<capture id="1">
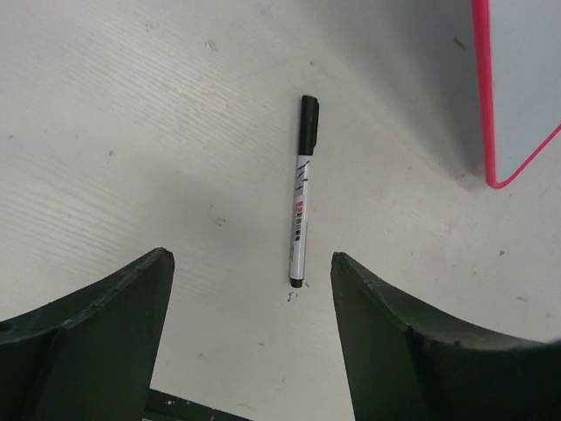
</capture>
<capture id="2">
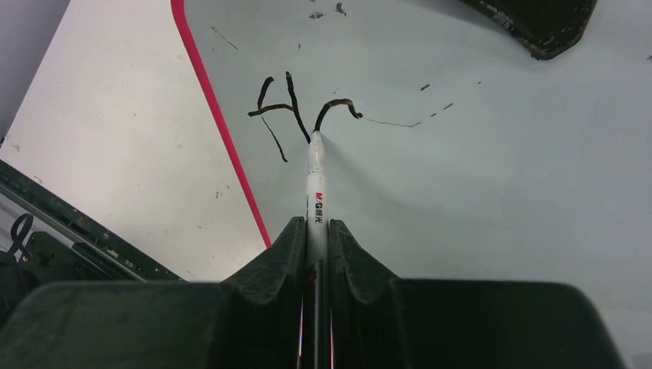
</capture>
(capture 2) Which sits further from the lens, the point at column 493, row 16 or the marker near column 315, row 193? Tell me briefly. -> The marker near column 315, row 193, by depth.
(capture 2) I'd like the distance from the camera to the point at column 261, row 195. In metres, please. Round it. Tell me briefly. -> Around 0.22 m.
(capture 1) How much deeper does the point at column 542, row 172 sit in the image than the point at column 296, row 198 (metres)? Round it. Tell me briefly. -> I'd say 0.07 m.
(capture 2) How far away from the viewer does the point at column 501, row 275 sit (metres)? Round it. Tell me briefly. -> About 0.28 m from the camera.
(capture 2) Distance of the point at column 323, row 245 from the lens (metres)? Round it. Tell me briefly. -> Close to 0.12 m.
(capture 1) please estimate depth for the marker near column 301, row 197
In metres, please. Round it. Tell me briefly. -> It's 0.28 m away.
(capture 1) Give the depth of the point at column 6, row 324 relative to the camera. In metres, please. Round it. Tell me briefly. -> Looks like 0.08 m.
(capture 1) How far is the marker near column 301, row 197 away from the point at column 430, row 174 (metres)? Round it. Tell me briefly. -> Looks like 0.12 m.
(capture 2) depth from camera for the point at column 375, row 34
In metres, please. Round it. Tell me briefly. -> Depth: 0.13 m.
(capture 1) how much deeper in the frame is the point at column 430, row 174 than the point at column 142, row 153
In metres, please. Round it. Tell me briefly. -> Depth difference is 0.06 m.
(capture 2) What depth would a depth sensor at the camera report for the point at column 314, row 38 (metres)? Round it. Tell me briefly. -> I'd estimate 0.14 m.
